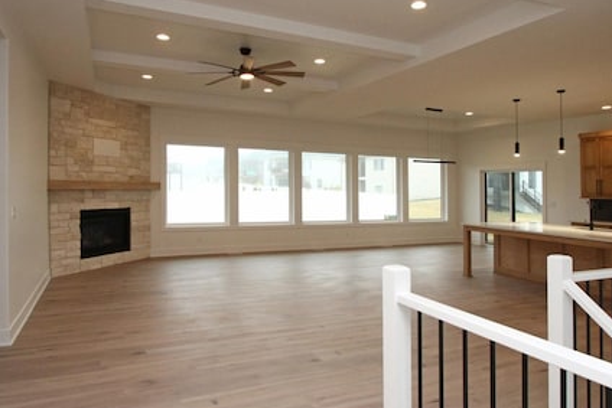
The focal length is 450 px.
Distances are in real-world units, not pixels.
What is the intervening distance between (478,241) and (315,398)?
30.4 feet

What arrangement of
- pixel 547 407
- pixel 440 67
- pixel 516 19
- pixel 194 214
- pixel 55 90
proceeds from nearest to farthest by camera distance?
pixel 547 407, pixel 516 19, pixel 440 67, pixel 55 90, pixel 194 214

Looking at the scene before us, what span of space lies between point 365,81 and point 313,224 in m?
4.28

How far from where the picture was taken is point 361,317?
465 centimetres

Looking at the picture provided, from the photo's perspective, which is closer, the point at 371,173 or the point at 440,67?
the point at 440,67

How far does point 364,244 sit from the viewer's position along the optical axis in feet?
34.3

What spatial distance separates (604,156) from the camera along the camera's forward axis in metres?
7.91

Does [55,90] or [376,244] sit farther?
[376,244]

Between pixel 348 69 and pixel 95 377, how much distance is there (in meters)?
5.04

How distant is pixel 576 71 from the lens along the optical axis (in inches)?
213

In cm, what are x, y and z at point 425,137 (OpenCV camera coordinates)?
(303, -170, 1126)

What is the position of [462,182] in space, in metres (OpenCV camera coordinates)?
(4.10, -0.58, 11.63)

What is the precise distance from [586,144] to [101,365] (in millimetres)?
8620

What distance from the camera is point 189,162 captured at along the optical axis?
29.1ft

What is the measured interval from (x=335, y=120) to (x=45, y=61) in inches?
233

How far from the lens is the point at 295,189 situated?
9804 millimetres

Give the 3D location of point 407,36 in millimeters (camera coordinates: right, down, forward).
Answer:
(1149, -1891, 4945)

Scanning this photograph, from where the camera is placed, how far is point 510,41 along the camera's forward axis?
431cm

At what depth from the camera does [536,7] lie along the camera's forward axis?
3.70m

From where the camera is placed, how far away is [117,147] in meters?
7.62

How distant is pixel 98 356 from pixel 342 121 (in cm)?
759

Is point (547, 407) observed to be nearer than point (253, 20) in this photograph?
Yes

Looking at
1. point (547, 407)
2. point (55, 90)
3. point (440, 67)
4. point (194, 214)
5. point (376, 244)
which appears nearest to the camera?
point (547, 407)
